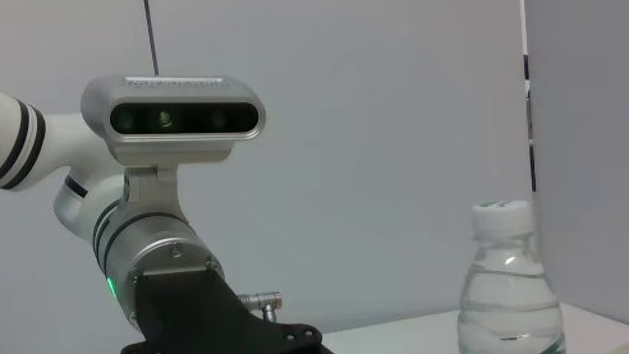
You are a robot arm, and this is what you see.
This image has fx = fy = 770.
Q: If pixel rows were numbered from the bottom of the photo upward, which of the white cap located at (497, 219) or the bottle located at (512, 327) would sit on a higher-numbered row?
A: the white cap
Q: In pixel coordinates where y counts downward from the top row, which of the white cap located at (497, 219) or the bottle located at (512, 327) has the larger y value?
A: the bottle
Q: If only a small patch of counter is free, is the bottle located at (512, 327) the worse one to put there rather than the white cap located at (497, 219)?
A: yes
